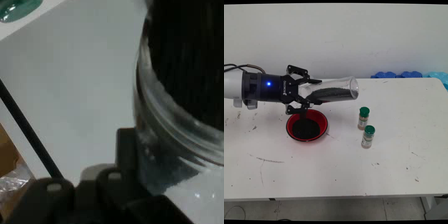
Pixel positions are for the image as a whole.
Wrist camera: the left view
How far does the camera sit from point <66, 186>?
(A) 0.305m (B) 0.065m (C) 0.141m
(C)

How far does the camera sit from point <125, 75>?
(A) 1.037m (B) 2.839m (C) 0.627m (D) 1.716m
(A)

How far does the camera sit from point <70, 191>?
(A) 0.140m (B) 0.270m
(A)

